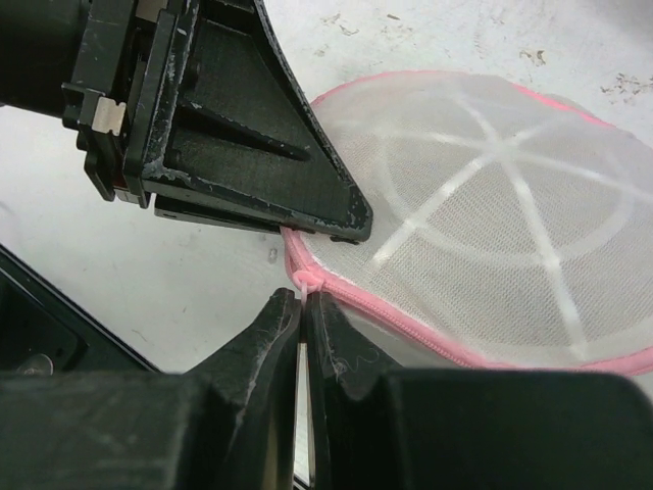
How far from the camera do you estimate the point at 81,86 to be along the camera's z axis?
115 millimetres

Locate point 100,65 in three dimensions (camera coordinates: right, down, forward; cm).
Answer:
(-6.2, -4.9, 11.8)

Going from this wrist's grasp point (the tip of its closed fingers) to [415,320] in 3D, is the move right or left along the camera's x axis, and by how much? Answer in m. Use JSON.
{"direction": "right", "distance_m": 0.038}

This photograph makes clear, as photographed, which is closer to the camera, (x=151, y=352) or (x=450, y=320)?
(x=450, y=320)

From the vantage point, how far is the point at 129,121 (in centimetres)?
12.3

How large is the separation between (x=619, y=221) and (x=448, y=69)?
24.2cm

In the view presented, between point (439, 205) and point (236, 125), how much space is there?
77 mm

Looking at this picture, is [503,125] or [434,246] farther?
[503,125]

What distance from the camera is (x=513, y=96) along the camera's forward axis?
188 millimetres

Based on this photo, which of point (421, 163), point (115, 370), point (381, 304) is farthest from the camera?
point (115, 370)

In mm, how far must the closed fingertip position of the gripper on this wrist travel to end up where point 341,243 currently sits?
24

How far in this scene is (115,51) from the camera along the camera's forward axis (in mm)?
119

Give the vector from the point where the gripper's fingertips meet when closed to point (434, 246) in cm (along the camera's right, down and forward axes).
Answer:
(4.6, -1.7, 0.8)

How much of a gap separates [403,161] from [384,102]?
3.4 cm

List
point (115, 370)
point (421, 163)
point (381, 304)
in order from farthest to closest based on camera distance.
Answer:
point (115, 370) → point (421, 163) → point (381, 304)

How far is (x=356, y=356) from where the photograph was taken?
87 mm

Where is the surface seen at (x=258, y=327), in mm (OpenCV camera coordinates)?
(-16, 19, 105)

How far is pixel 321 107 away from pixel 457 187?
0.067m

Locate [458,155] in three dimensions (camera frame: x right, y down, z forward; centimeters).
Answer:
(5.0, -3.4, 17.1)

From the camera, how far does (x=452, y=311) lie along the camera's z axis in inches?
5.94

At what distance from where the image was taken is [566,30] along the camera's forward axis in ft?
1.168

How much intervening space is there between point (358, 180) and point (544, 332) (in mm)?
83

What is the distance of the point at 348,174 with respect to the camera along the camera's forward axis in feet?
0.523

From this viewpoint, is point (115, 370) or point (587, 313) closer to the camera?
point (587, 313)

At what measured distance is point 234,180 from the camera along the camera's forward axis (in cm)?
14.4

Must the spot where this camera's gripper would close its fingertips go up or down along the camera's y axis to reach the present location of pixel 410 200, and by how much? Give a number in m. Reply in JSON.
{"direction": "up", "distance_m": 0.034}

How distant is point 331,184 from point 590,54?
0.302 metres
